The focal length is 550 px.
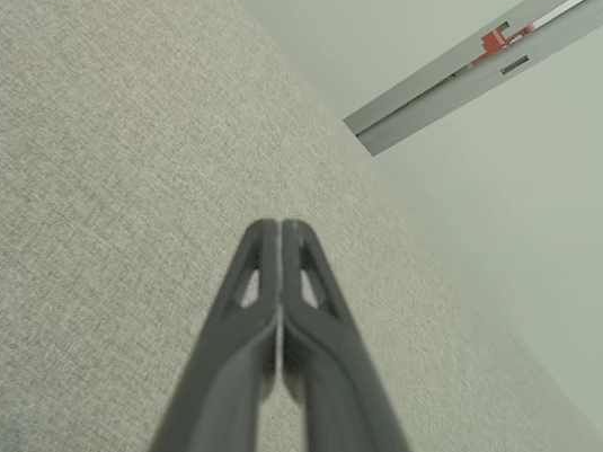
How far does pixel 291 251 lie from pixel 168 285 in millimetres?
131

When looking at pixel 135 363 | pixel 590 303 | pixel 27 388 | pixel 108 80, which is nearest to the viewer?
pixel 27 388

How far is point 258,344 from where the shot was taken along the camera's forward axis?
0.249 feet

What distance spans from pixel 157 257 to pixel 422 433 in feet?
0.609

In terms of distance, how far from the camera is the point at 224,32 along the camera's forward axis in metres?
0.347

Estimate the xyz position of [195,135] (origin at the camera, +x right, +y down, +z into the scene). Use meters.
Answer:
(-0.052, -0.045, 0.266)

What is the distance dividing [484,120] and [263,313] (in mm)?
748

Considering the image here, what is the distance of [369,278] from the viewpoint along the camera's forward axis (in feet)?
1.122

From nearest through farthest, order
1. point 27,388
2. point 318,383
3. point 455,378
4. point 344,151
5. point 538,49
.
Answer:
point 318,383
point 27,388
point 455,378
point 344,151
point 538,49

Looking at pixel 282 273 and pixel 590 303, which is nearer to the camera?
pixel 282 273

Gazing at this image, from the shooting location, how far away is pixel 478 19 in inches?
26.93

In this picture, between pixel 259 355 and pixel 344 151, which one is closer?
pixel 259 355

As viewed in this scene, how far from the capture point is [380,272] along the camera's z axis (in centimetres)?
36.0

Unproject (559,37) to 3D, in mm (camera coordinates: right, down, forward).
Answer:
(318, -233, 683)

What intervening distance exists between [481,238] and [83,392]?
0.798 metres

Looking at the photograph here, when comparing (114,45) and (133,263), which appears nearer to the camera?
(133,263)

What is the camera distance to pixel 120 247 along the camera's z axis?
7.92 inches

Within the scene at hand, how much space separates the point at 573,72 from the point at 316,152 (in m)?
0.502

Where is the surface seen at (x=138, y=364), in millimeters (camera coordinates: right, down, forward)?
(-56, 48, 187)

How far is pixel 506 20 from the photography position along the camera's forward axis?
0.679 m

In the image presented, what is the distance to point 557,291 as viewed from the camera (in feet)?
3.043

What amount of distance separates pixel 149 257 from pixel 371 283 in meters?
0.168

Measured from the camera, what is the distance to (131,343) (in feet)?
0.620
